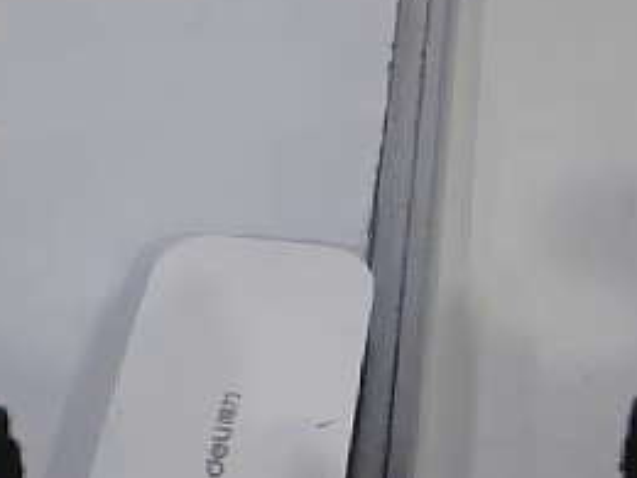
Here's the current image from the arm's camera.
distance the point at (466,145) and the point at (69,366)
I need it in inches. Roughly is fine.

Around 6 inches, point to point.

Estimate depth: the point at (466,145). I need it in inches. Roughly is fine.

I'd estimate 15 inches.

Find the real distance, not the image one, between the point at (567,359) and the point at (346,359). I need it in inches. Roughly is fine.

It's about 3 inches.

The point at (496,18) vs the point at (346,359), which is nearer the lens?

I'd say the point at (346,359).

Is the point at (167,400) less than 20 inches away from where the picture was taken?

Yes.

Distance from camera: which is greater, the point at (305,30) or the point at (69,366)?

The point at (305,30) is farther.

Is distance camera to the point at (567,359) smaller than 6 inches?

No.

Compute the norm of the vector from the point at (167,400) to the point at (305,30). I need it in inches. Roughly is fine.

7 inches or so.

